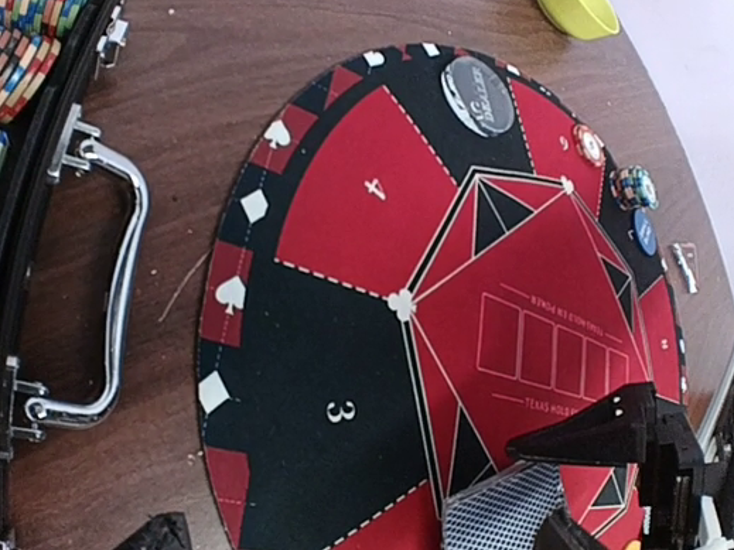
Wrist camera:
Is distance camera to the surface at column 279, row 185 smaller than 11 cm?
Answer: nope
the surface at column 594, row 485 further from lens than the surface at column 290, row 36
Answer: yep
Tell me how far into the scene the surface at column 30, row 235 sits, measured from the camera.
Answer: Approximately 12.8 cm.
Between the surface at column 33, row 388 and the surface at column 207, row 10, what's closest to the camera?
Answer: The surface at column 33, row 388 is the nearer one.
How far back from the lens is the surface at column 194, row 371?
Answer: That's 17.9 cm.
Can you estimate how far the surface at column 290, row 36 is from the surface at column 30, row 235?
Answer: Looks like 18.3 cm.
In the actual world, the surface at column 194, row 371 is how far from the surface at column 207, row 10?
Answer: Approximately 18.7 cm.
